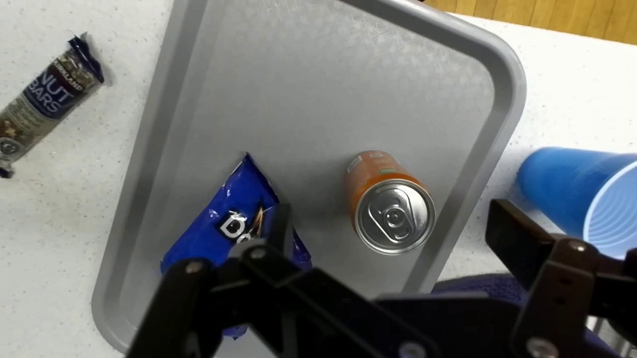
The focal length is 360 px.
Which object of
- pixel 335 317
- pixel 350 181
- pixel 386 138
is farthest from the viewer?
pixel 386 138

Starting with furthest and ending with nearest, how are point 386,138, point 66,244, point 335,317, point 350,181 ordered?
point 66,244, point 386,138, point 350,181, point 335,317

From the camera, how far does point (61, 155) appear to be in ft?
1.125

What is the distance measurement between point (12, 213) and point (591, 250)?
457 mm

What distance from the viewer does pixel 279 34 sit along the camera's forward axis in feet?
1.028

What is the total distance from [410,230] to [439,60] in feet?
0.533

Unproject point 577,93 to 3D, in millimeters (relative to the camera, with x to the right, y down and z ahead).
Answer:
(228, -73, 324)

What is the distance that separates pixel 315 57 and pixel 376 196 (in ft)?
0.484

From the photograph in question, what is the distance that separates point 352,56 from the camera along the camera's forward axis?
0.317 metres

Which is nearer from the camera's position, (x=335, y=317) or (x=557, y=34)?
(x=335, y=317)

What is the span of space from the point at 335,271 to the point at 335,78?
0.615ft

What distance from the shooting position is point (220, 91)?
1.066ft

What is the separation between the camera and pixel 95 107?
332 mm

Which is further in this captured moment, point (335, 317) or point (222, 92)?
point (222, 92)

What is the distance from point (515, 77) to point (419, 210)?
0.518ft

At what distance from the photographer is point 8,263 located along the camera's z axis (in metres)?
0.368

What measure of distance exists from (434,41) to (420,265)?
0.209 metres

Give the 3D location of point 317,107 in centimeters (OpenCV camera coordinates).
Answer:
(-0.4, -6.1, 32.7)

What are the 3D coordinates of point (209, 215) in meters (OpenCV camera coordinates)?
(-0.099, 0.035, 0.320)

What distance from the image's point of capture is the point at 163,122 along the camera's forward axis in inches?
12.81

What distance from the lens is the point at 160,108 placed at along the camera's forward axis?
31.7cm

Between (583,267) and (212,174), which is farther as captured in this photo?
(212,174)

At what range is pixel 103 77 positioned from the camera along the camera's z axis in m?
0.311
